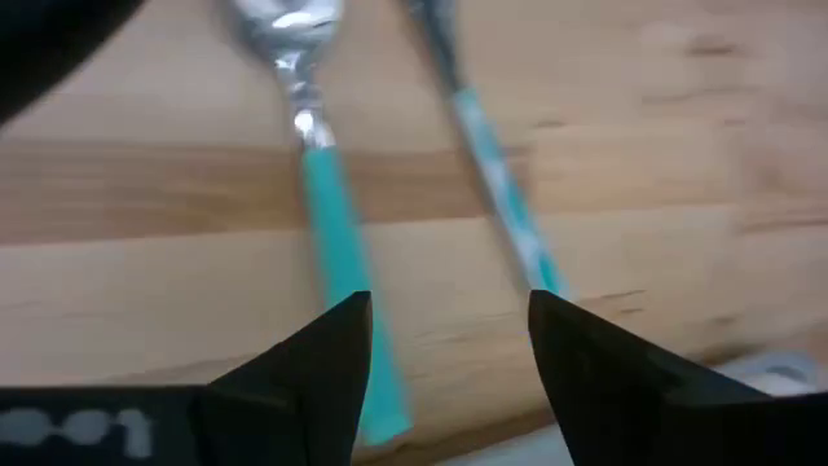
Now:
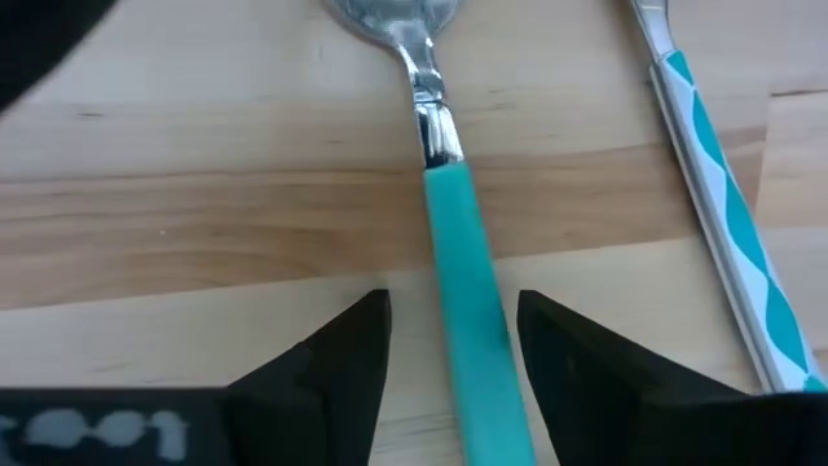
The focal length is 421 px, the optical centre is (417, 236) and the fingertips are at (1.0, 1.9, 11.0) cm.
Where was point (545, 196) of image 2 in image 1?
[382, 181]
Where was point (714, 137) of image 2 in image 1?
[492, 149]
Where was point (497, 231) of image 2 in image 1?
[352, 204]
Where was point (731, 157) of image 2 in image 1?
[510, 164]
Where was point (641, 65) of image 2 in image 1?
[442, 96]
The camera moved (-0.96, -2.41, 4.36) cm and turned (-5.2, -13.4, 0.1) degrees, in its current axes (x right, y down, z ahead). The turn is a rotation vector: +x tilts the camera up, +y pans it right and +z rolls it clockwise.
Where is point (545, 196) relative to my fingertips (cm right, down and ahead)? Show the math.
Match in image 1: (382, 181)
Lens distortion: small
Without the rotation = (382, 181) rotated by (5.2, 13.4, -0.1) degrees = (481, 141)
Shift in x = 481 − 545 = -64 px
Pixels from centre = 481 − 417 = 64 px
Depth = (focal length × move right − pixels from centre × move ahead) / shift = (421 × (-0.96) − 64 × 4.36) / (-64) = (-404.16 − 279.04) / (-64) = -683.2 / (-64) = 10.7 cm
Right of the camera = (x − centre x) × depth / focal length = (545 − 417) × 10.7 / 421 = 3.3 cm
Down from the camera = (y − centre y) × depth / focal length = (196 − 236) × 10.7 / 421 = -1.0 cm
From the fingertips = (right, down, depth) − fingertips = (3.3, -1.0, 10.7) − (1.0, 1.9, 11.0) = (2.3, -2.9, -0.3) cm
Would the fingertips close on that exact spot? no
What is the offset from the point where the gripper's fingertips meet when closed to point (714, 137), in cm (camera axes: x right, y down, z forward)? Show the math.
Match in image 1: (492, 149)
Lens distortion: small
Without the rotation = (492, 149) rotated by (5.2, 13.4, -0.1) degrees = (603, 100)
Shift in x = 603 − 714 = -111 px
Pixels from centre = 603 − 417 = 186 px
Depth = (focal length × move right − pixels from centre × move ahead) / shift = (421 × (-0.96) − 186 × 4.36) / (-111) = (-404.16 − 810.96) / (-111) = -1215.12 / (-111) = 10.9 cm
Right of the camera = (x − centre x) × depth / focal length = (714 − 417) × 10.9 / 421 = 7.7 cm
Down from the camera = (y − centre y) × depth / focal length = (137 − 236) × 10.9 / 421 = -2.6 cm
From the fingertips = (right, down, depth) − fingertips = (7.7, -2.6, 10.9) − (1.0, 1.9, 11.0) = (6.7, -4.5, -0.1) cm
Would the fingertips close on that exact spot? no
